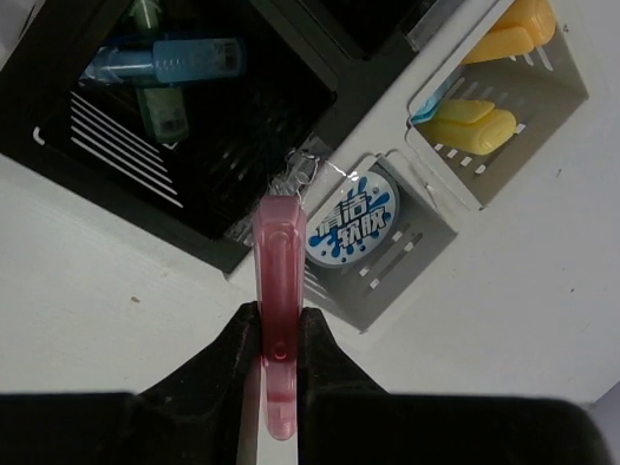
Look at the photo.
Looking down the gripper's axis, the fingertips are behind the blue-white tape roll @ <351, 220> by 4.0 inches.
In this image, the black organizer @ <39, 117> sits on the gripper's left.
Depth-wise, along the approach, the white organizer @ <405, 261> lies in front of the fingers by 3.3 inches.
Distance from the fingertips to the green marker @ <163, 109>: 5.8 inches.
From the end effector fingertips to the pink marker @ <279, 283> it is 1.1 inches.
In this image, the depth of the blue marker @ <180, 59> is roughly 8.6 inches.
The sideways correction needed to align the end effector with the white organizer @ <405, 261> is 2.5 inches right.
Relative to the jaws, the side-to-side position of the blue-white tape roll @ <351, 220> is 1.3 inches right.
